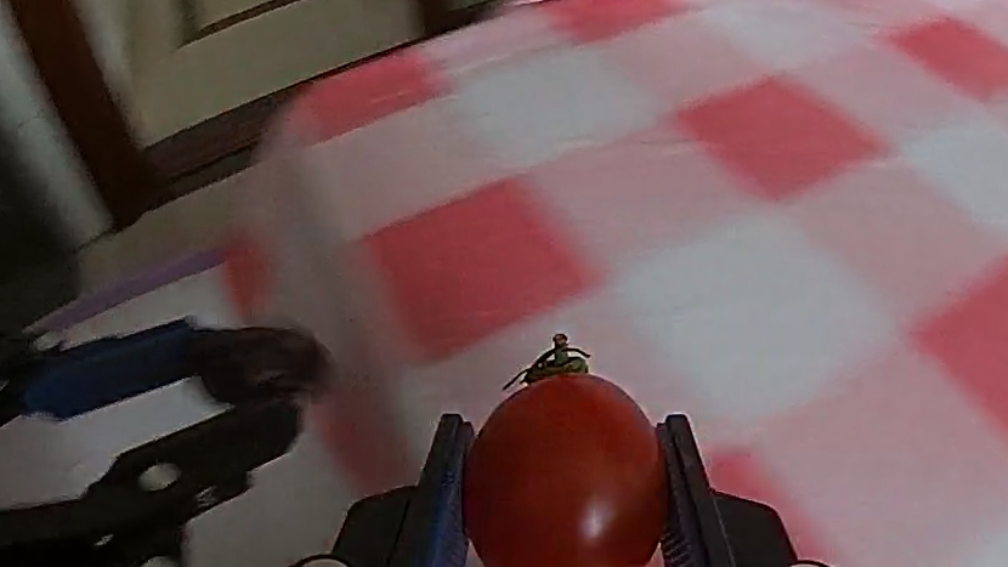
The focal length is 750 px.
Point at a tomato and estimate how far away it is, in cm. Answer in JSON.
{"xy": [566, 466], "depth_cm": 10.1}
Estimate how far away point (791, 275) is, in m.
0.200
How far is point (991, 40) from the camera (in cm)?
28.7
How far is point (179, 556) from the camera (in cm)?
12.5
